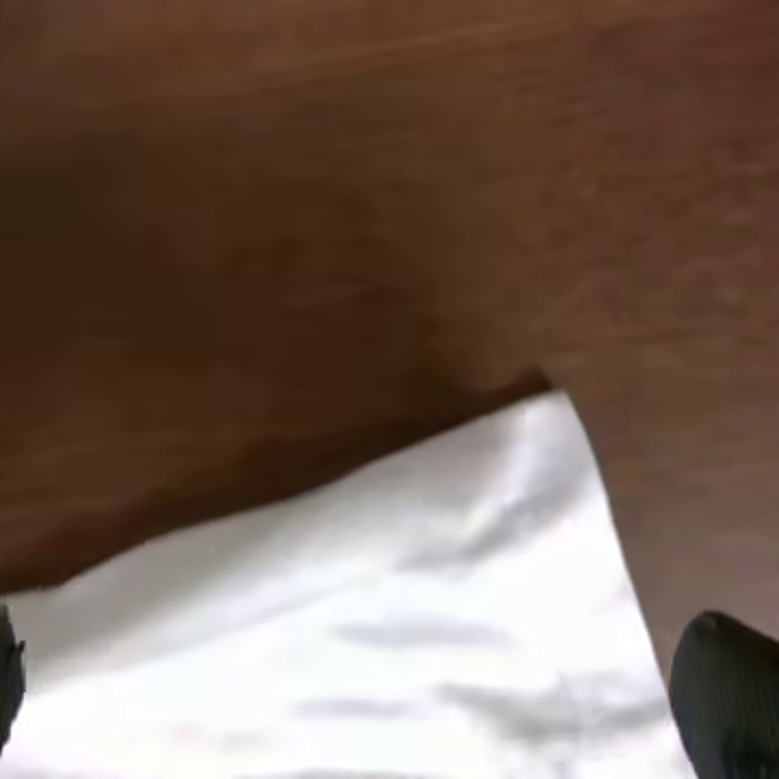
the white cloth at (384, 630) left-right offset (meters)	right by 0.008
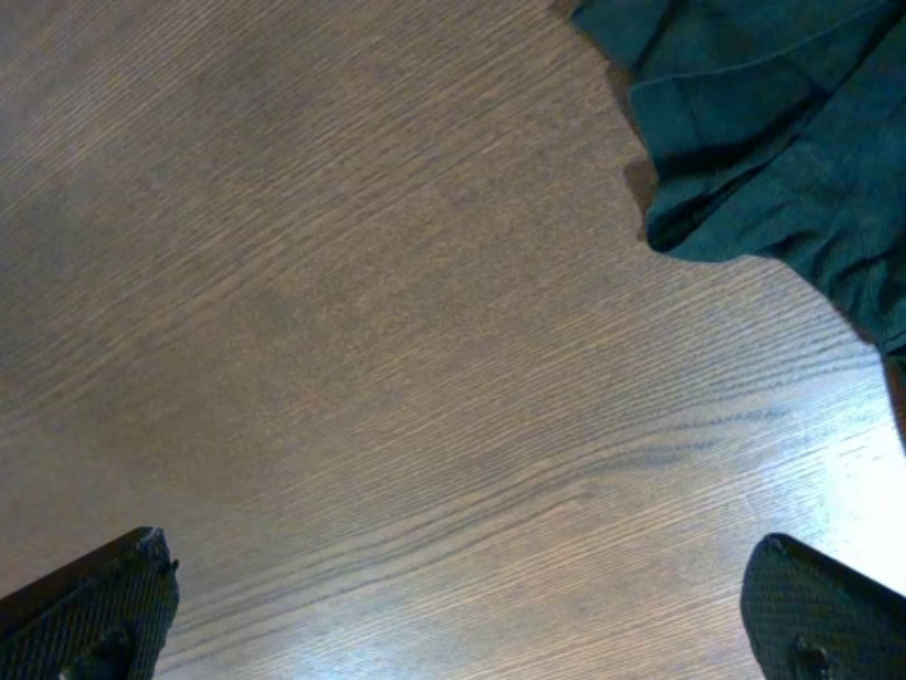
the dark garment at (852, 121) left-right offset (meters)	right by 0.154
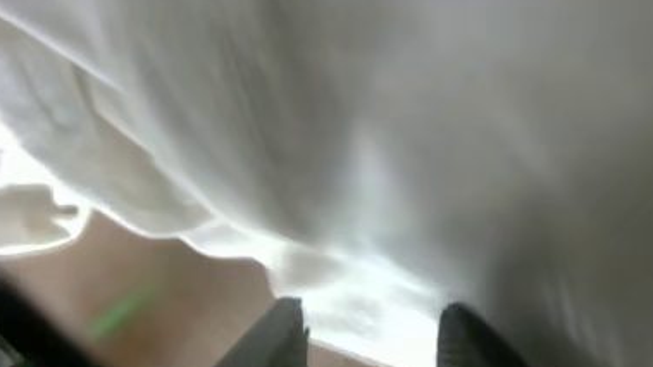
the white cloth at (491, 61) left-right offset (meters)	right by 0.018
